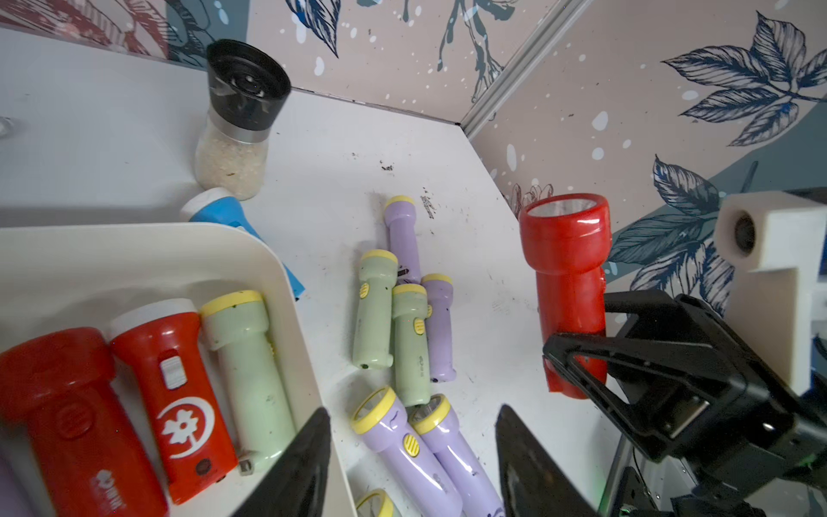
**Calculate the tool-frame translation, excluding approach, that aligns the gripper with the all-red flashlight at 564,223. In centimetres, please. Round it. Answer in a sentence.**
Move the gripper 8 centimeters to the right and 3 centimeters up.

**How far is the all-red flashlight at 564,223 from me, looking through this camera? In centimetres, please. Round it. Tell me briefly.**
Roughly 15 centimeters.

